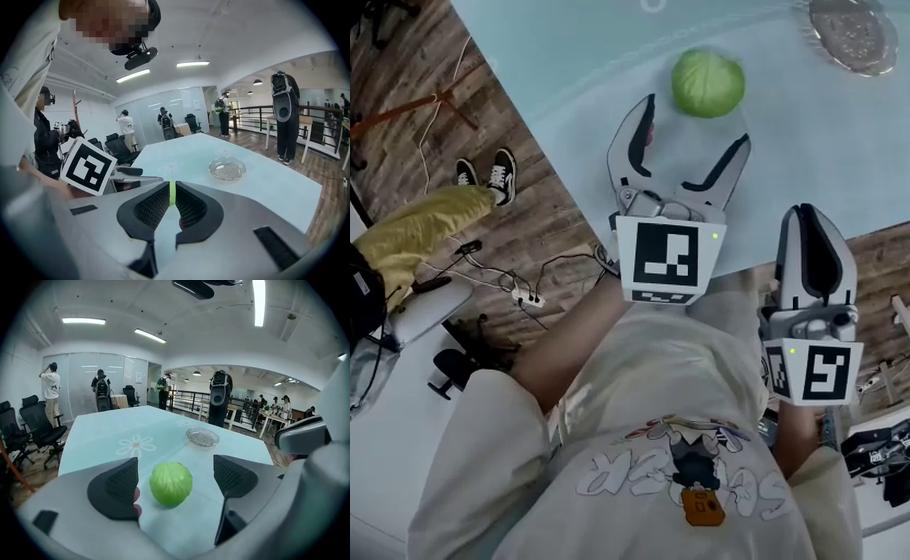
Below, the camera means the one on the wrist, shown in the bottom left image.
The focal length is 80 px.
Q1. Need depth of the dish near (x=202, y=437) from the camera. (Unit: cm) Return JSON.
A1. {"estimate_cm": 38.6}

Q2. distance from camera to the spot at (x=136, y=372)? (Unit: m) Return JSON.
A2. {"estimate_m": 2.899}

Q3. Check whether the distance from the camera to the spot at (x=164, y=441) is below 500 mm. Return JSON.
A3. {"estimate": true}

